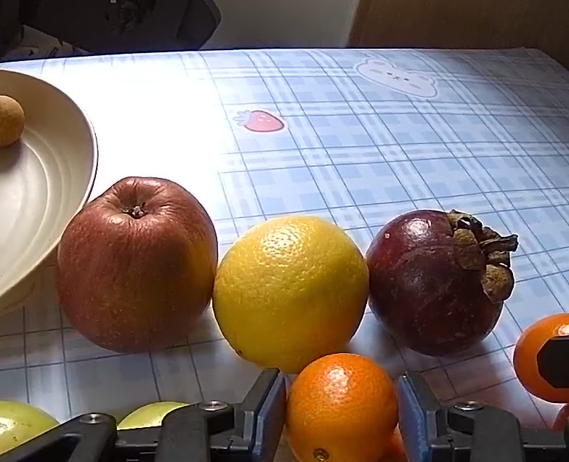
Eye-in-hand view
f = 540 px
> How much distance separates the camera from pixel (456, 343)? Answer in a sentence.
The distance between the lens and pixel (456, 343) is 0.198 m.
> What's the spatial distance between pixel (229, 127) and pixel (456, 343)? Answer in a sentence.
The estimated distance from pixel (456, 343) to pixel (229, 127) is 0.188 m.
> If I'm looking through this camera, how far away is pixel (123, 224)? Answer in a sentence.
The camera sees pixel (123, 224) at a depth of 0.175 m.
> Next: pixel (19, 150) or pixel (229, 127), which is closer to the camera? Answer in a sentence.
Measured from the camera, the closer of pixel (19, 150) and pixel (229, 127) is pixel (19, 150).
> What depth does the camera see pixel (357, 262) at? Answer in a sentence.
The camera sees pixel (357, 262) at a depth of 0.194 m.
